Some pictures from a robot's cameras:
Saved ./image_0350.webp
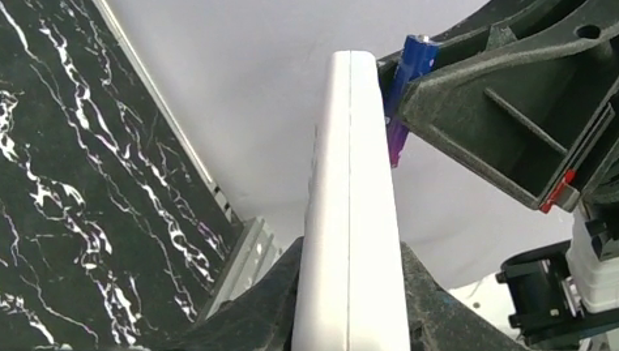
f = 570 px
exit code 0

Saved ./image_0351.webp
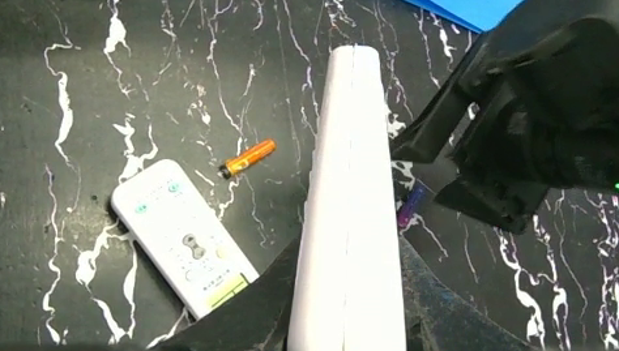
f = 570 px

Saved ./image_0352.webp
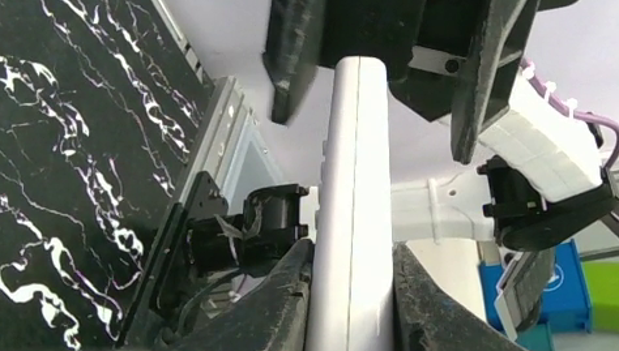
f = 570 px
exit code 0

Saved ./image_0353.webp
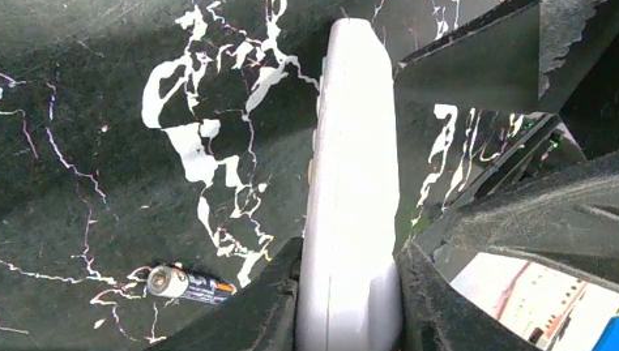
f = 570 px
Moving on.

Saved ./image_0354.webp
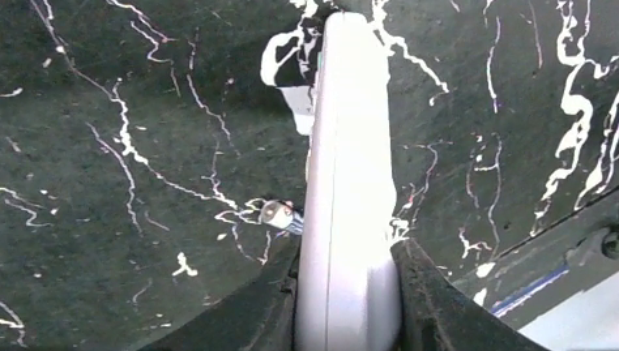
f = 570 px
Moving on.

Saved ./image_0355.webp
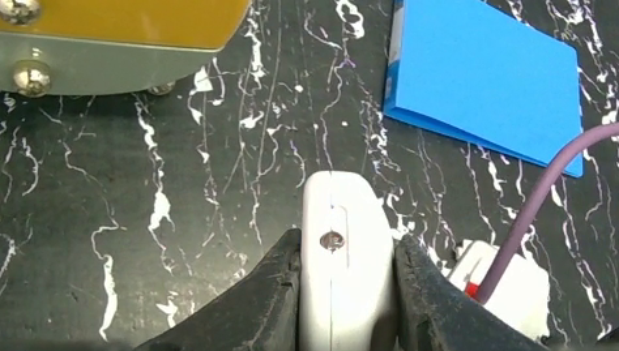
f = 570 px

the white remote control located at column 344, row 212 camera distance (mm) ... 123
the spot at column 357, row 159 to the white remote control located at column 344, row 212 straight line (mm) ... 357
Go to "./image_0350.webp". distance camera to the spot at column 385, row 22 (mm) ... 703
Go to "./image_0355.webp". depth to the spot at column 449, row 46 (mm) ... 532
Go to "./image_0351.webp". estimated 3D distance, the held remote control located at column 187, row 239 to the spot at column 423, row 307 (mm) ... 298
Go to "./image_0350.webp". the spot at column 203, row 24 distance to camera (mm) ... 751
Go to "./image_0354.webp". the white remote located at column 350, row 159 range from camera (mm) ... 131
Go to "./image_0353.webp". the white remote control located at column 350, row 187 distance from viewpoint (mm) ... 125
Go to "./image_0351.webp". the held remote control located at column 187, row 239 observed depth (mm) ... 374
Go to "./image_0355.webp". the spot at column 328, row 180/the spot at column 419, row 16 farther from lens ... spot at column 419, row 16
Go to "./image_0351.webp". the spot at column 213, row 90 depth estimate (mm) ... 430
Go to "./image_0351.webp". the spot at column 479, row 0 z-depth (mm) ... 567
